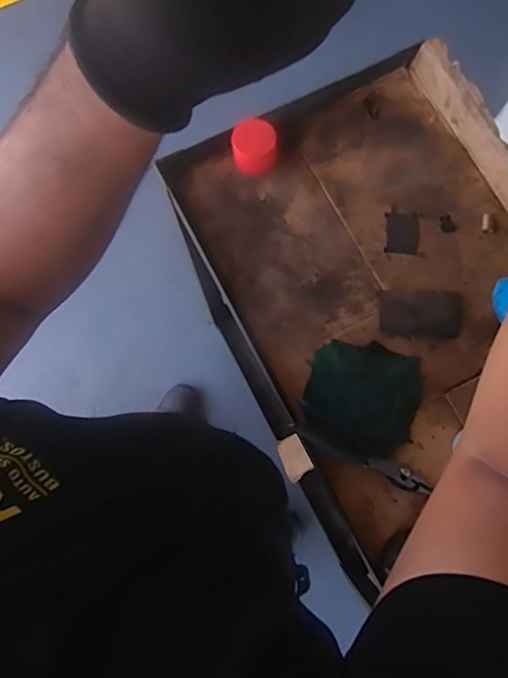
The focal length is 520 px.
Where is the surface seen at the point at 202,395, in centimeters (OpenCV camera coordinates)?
(-15.5, 17.1, 156.5)

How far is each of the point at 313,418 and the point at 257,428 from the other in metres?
0.711

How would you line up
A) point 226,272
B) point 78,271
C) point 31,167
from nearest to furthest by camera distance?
point 31,167, point 78,271, point 226,272

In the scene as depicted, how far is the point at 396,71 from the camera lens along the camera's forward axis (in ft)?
2.723

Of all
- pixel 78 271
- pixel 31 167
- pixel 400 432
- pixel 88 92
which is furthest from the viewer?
pixel 400 432

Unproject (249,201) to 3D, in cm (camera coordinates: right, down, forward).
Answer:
(-0.7, -20.8, 78.9)

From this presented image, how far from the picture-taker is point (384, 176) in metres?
0.789

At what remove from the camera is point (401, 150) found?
2.628 feet

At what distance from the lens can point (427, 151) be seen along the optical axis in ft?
2.619

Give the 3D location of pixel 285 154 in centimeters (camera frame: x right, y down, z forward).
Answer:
(4.8, -28.2, 80.0)

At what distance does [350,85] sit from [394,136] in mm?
108

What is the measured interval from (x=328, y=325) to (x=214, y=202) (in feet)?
0.837

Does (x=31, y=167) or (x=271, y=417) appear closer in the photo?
(x=31, y=167)

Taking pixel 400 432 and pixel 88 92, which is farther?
pixel 400 432

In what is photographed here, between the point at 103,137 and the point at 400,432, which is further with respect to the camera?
the point at 400,432

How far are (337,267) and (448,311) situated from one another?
169 mm

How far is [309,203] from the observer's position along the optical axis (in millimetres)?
788

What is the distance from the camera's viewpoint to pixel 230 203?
792 millimetres

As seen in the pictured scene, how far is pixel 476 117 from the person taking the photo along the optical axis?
2.513ft

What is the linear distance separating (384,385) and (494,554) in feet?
1.480

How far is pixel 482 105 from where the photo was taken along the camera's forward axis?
76.7cm

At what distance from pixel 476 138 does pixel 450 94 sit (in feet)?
0.265

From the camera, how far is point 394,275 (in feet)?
2.476
